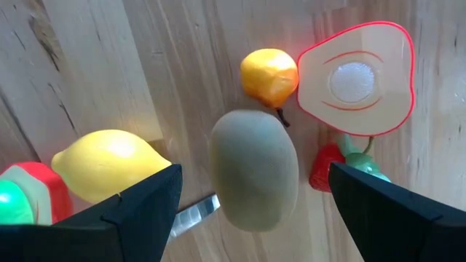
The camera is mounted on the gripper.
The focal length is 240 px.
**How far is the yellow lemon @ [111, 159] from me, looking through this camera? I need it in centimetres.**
Somewhere near 12.4 centimetres.

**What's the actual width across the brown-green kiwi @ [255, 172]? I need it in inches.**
Around 1.7 inches across.

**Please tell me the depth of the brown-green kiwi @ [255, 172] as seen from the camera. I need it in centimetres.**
I'd estimate 10.8 centimetres.

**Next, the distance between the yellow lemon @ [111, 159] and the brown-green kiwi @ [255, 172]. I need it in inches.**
Approximately 3.0 inches.

